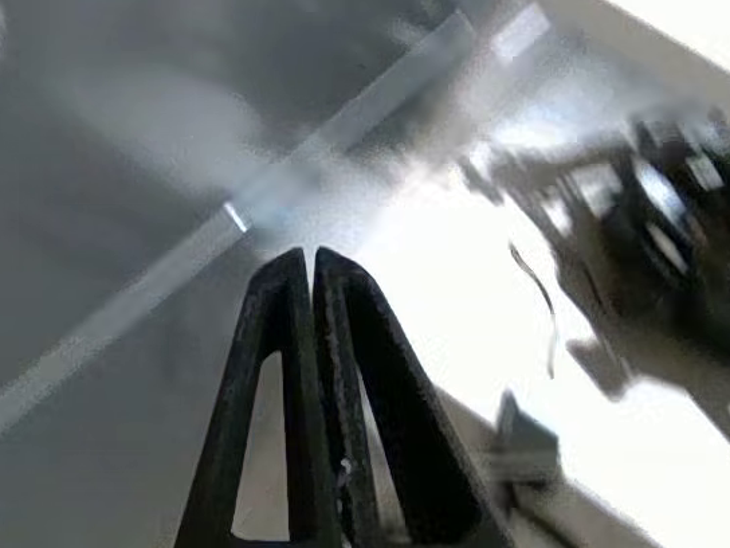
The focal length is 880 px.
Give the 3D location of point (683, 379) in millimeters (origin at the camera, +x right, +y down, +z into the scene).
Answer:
(564, 192, 1688)

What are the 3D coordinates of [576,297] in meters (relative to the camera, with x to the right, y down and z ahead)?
(0.393, 0.047, 1.766)

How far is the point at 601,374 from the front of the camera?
1.643m

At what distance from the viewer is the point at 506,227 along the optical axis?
6.102 feet

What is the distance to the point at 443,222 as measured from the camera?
182.2 centimetres

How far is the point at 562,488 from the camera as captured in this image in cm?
143.9

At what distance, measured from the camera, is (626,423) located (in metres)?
1.574

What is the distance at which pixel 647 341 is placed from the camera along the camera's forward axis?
173.2cm

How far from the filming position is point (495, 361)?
1588 millimetres

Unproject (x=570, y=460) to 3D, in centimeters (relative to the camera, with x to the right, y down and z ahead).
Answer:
(32.6, 30.2, 148.4)

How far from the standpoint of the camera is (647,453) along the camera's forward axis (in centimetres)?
153.8

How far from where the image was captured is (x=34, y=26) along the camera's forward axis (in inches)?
11.64

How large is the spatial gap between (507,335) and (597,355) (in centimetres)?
16.9

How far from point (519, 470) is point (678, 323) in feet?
1.703
